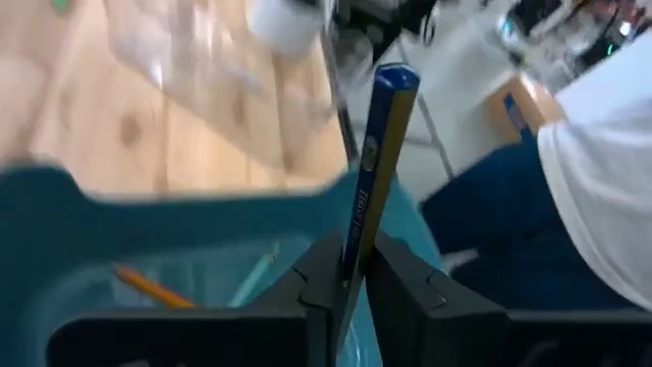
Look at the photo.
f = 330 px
how far to strafe and how far to raise or lower to aim at the orange pencil
Use metres. Leave out the unit. Count right and down as positive.
=> [-0.163, 0.092]
What's the forward offset of the orange pencil from the fingertips along the tool axis? Use metres. Leave out the unit.
=> 0.113
